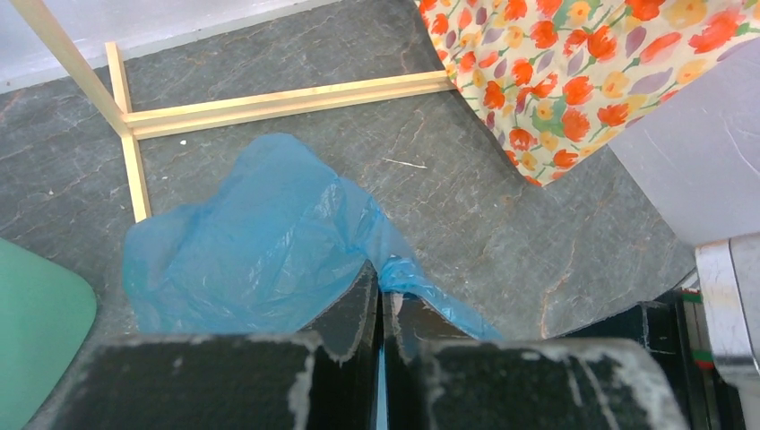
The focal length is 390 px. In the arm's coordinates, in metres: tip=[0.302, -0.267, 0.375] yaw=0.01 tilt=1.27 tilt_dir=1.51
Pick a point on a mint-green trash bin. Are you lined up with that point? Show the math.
Mint-green trash bin: at (46, 295)
Where the gripper would land, going straight down: (320, 337)
Gap right in the picture ≈ -0.248 m
Gap up in the picture ≈ 0.025 m
Picture right, in the arm's axes = (cos(yaw), sin(yaw)) = (cos(0.01), sin(0.01)) = (1.000, 0.010)
Picture up, in the arm's axes = (-sin(yaw), cos(yaw)) = (-0.010, 1.000)
Move = gap right * picture right + gap up * picture up = -0.248 * (1.000, 0.010) + 0.025 * (-0.010, 1.000) = (-0.248, 0.023) m
Goal = tip + move = (0.302, -0.267) + (-0.248, 0.023) = (0.054, -0.244) m
Distance to move = sqrt((-0.248)^2 + 0.023^2) = 0.249 m
Lined up (within 0.02 m)? 0.249 >= 0.02, so no
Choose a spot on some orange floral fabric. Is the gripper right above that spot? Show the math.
Orange floral fabric: at (565, 66)
Where the gripper would land, going straight down: (320, 337)
Gap right in the picture ≈ 0.261 m
Gap up in the picture ≈ 0.294 m
Picture right, in the arm's axes = (cos(yaw), sin(yaw)) = (cos(0.01), sin(0.01)) = (1.000, 0.010)
Picture up, in the arm's axes = (-sin(yaw), cos(yaw)) = (-0.010, 1.000)
Move = gap right * picture right + gap up * picture up = 0.261 * (1.000, 0.010) + 0.294 * (-0.010, 1.000) = (0.258, 0.297) m
Goal = tip + move = (0.302, -0.267) + (0.258, 0.297) = (0.560, 0.030) m
Distance to move = sqrt(0.258^2 + 0.297^2) = 0.393 m
Lined up (within 0.02 m)? 0.393 >= 0.02, so no
